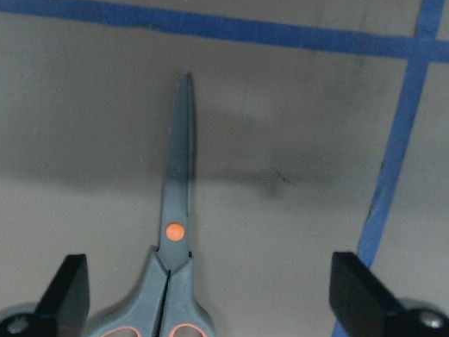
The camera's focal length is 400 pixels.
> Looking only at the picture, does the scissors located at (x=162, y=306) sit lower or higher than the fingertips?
The scissors located at (x=162, y=306) is lower in the picture.
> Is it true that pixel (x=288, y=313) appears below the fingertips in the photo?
Yes.
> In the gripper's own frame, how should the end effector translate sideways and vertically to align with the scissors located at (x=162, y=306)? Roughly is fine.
You'd move 2 centimetres left and 5 centimetres down.
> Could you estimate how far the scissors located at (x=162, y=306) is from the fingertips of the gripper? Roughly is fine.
I estimate 8 centimetres.
